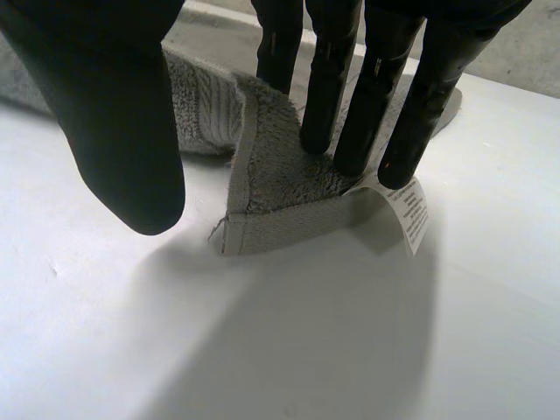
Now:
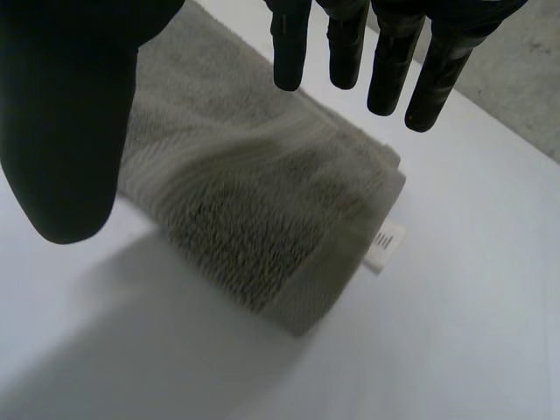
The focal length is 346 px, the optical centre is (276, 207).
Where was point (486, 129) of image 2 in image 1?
[533, 102]
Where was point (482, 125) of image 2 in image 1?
[527, 100]
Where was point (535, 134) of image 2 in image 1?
out of view
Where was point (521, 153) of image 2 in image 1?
out of view
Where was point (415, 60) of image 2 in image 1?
hidden
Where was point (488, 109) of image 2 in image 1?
[523, 86]
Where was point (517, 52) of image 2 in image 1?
[536, 23]
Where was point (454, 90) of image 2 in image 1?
[481, 78]
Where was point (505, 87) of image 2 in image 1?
[534, 59]
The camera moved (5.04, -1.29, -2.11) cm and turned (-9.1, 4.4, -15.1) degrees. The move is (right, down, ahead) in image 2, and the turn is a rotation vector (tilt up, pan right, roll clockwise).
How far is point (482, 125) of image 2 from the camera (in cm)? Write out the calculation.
Same point in image 1: (527, 100)
Lens distortion: small
Without the rotation = (527, 100) rotated by (9.1, -4.4, 15.1) degrees = (525, 112)
Shift in x = 525 - 482 = 43 px
Pixels from centre = 525 - 276 = 249 px
Depth = (focal length * move right - pixels from centre * move ahead) / shift = (346 * 5.04 - 249 * (-2.11)) / 43 = (1743.84 - (-525.39)) / 43 = 2269.23 / 43 = 52.8 cm
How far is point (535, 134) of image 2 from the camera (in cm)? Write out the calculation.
Same point in image 1: out of view, so can't triangulate
Depth by eye ≈ 54.9 cm
